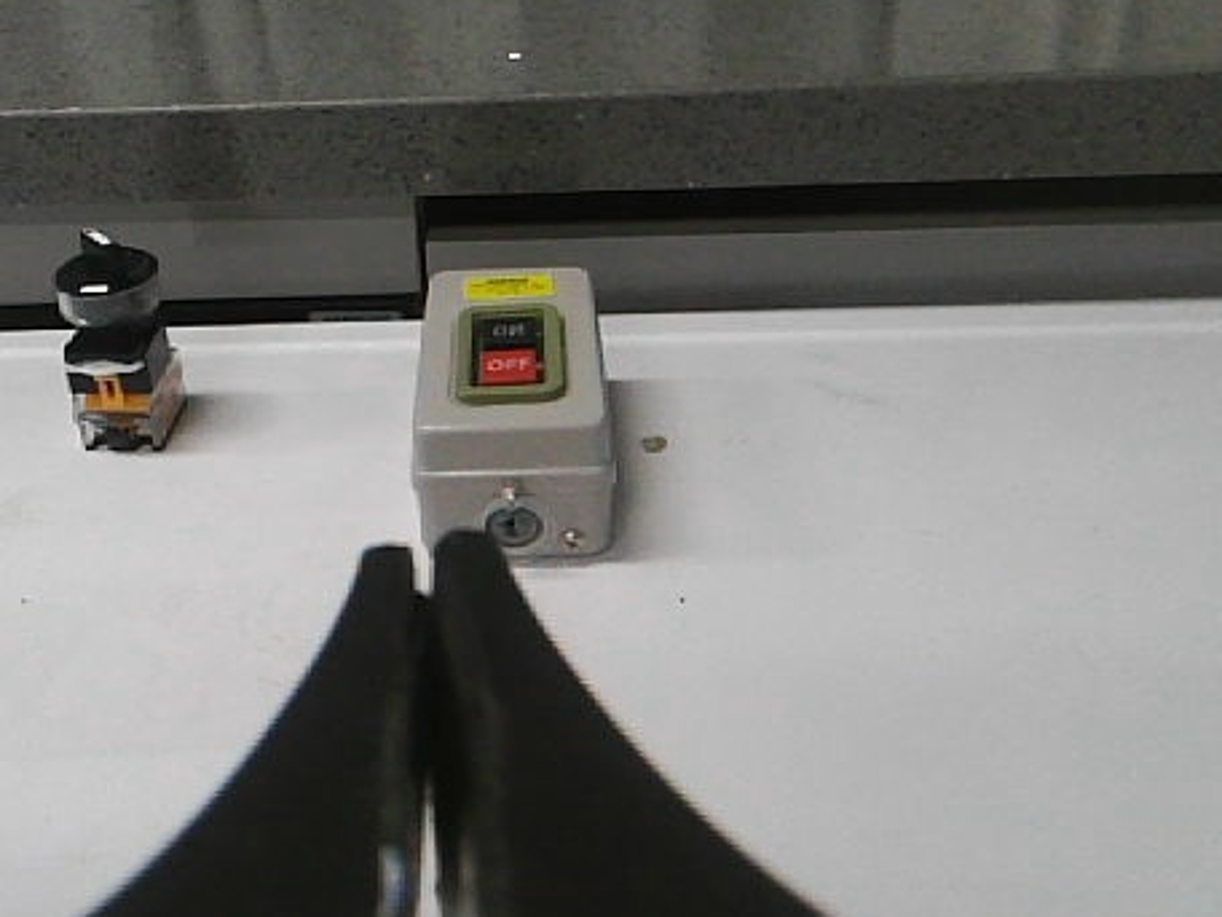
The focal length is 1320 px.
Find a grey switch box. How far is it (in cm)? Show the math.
Position in the image: (510, 419)
Edge pixels: (414, 414), (609, 414)
Span in pixels = 609 - 414 = 195 px
Physical span ~ 5.6 cm
Distance = focal length * physical span / span in pixels = 1320 * 5.6 / 195 = 37.9 cm
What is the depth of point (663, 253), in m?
0.52
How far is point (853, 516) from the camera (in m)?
0.41
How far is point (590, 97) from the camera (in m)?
0.48
